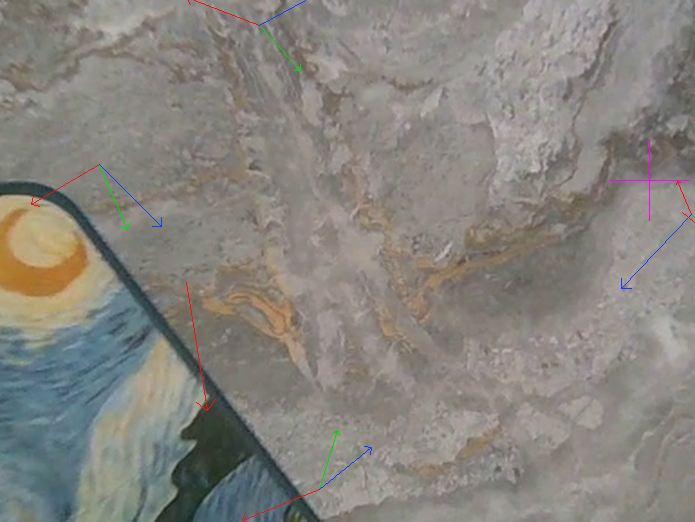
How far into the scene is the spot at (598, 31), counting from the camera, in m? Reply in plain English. It's roughly 0.294 metres from the lens.
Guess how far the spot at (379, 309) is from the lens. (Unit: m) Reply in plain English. The camera is 0.243 metres from the spot at (379, 309).
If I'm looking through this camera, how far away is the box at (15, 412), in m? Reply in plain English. Roughly 0.144 metres.
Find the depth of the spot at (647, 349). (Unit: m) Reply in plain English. Depth: 0.256 metres.
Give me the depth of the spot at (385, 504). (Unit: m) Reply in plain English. Roughly 0.224 metres.
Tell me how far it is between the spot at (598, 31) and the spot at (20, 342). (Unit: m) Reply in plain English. About 0.250 metres.
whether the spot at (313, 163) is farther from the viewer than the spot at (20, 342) Yes.
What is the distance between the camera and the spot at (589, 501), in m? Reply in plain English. Looks like 0.235 metres.
